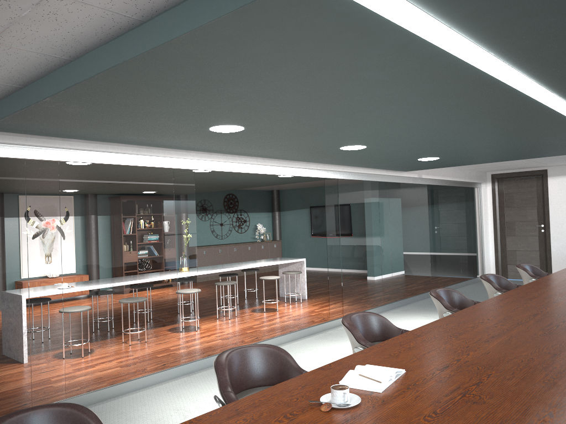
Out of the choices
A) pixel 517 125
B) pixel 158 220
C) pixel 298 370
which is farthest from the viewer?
pixel 158 220

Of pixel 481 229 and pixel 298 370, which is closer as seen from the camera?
pixel 298 370

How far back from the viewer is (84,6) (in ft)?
5.98

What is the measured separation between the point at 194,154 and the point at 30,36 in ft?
8.04

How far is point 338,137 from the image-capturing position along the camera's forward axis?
4.05 meters

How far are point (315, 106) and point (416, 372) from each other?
5.23 feet

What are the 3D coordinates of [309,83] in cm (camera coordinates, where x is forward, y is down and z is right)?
(240, -63, 13)

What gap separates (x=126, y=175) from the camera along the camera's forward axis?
161 inches

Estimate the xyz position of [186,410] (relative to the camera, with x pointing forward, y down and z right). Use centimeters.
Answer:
(359, 146, -71)

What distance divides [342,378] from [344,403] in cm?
30

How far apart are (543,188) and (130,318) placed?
27.1 ft

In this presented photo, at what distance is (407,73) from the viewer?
2295mm

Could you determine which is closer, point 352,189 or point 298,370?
point 298,370

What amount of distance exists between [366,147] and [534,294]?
191cm

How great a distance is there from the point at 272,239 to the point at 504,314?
10.9 m

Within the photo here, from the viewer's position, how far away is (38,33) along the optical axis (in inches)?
81.0

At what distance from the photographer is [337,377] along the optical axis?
6.68ft

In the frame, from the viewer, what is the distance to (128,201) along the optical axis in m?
4.10

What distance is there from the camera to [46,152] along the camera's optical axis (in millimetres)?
3598

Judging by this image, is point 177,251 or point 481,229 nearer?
point 177,251

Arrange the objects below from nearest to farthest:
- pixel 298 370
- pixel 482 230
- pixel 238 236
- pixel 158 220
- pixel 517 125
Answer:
pixel 298 370 < pixel 517 125 < pixel 158 220 < pixel 482 230 < pixel 238 236

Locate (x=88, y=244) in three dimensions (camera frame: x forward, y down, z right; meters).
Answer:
(3.83, 0.26, -1.52)

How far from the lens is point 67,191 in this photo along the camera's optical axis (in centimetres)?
372
